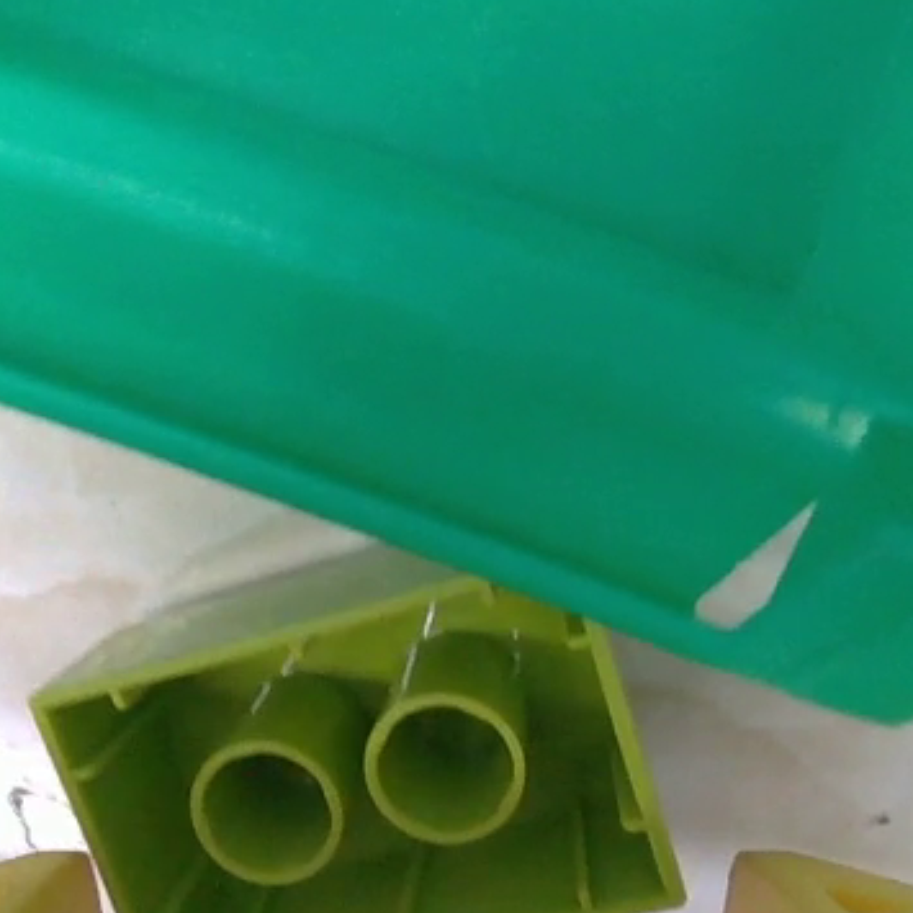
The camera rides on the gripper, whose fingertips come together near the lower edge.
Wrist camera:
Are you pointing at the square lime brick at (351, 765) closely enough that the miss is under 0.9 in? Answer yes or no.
yes

